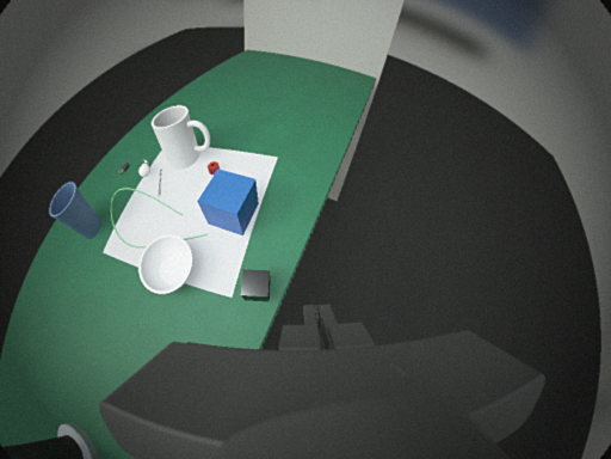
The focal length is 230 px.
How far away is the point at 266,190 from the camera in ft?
1.287

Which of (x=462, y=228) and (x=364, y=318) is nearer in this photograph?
(x=364, y=318)

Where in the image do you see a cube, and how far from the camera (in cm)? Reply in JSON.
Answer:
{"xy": [229, 201], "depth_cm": 29.9}

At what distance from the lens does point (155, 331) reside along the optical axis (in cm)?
26.0

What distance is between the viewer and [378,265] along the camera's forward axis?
1.208 meters

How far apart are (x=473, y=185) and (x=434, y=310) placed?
125.2 centimetres

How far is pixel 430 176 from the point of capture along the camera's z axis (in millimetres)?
1613

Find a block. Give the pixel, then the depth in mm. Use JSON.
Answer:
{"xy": [255, 285], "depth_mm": 279}

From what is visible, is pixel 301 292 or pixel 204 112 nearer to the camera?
pixel 204 112

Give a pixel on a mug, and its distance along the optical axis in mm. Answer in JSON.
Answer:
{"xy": [179, 136], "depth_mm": 338}

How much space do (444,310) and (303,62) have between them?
1.399 m

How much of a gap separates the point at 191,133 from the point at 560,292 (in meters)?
2.977

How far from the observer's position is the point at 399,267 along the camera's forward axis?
1.216m

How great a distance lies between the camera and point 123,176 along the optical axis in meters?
0.380

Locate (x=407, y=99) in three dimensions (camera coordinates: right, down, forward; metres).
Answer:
(1.190, -1.510, 2.234)

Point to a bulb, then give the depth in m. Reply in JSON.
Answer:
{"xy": [144, 169], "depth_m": 0.366}

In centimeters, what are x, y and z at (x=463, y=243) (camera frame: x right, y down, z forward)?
(109.3, 9.5, 134.6)

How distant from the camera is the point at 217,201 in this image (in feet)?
0.975

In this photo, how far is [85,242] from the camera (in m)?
0.301

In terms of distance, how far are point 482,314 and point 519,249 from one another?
0.862 metres

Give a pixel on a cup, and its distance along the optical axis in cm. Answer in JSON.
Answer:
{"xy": [75, 212], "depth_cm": 24.5}

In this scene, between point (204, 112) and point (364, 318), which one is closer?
point (204, 112)

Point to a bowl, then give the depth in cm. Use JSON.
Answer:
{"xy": [166, 264], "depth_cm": 30.5}
